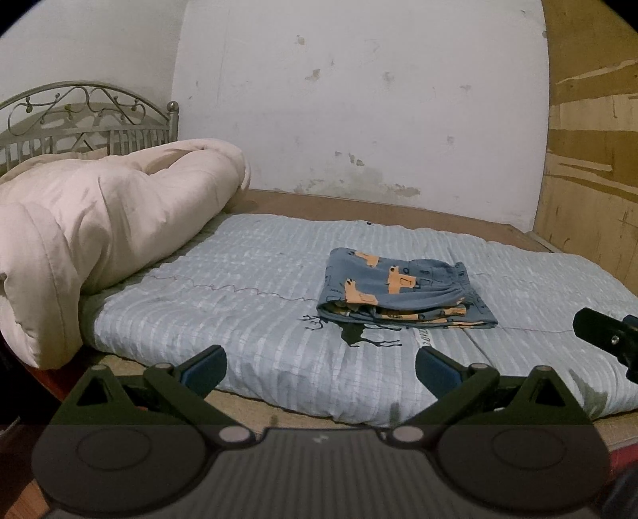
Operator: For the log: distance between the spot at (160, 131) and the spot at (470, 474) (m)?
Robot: Roughly 2.10 metres in a straight line.
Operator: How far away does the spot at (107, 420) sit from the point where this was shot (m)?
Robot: Roughly 0.05 metres from the viewpoint.
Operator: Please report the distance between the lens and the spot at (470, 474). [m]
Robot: Estimated at 0.04 metres.
